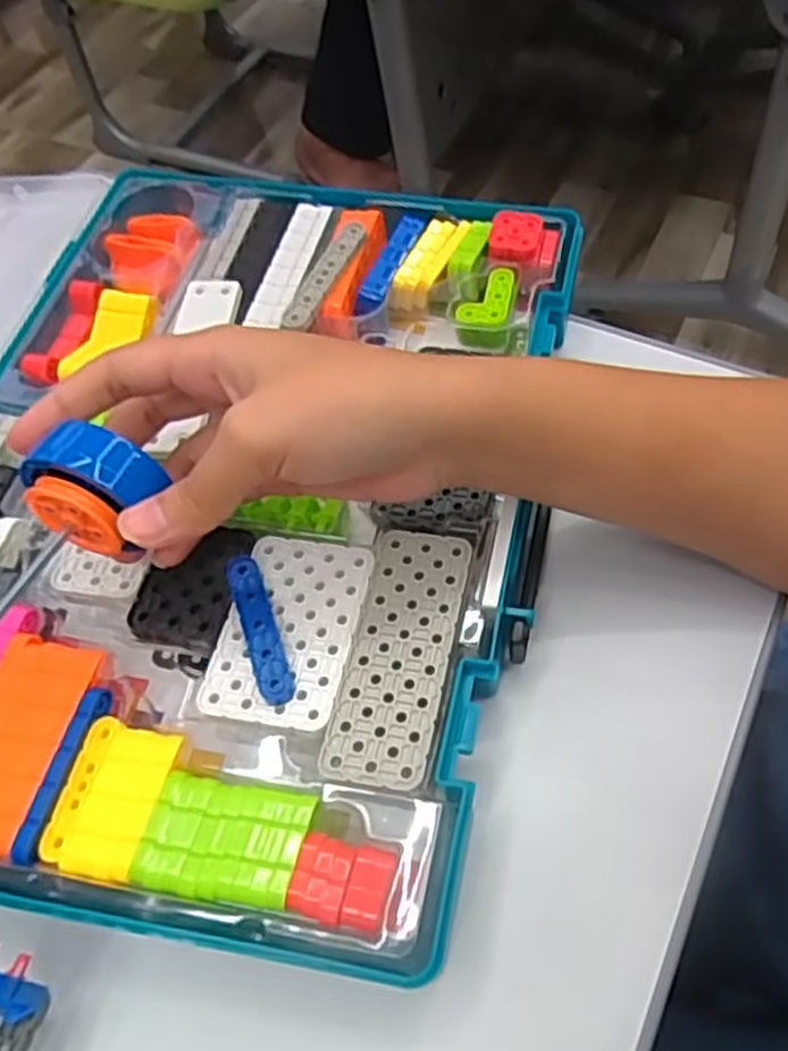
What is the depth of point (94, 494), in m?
0.265
